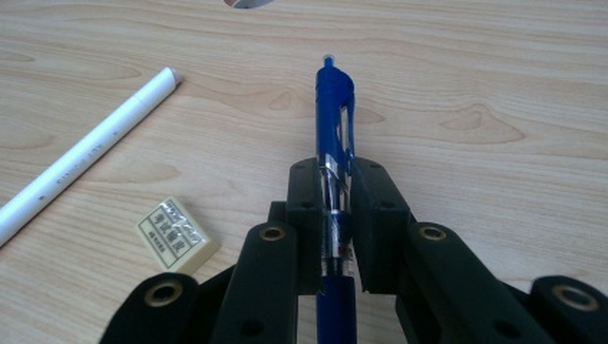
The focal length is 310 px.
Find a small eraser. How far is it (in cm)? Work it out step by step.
Pixel: (177, 235)
Edges: (151, 213), (199, 266)
Size in the image = √((199 - 151)² + (266 - 213)²) = 72 px
Real size ≈ 3.2 cm
Depth = focal length · real size / size in the image = 310 · 3.2 / 72 = 13.8 cm
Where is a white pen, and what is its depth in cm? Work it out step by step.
Pixel: (86, 155)
Edges: (75, 145), (92, 164)
Size in the image = √((92 - 75)² + (164 - 145)²) = 25 px
Real size ≈ 1.3 cm
Depth = focal length · real size / size in the image = 310 · 1.3 / 25 = 16.1 cm
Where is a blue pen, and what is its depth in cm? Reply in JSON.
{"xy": [334, 129], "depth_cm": 11.0}
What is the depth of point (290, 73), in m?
0.190
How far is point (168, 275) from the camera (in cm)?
6.3
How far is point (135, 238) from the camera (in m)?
0.147
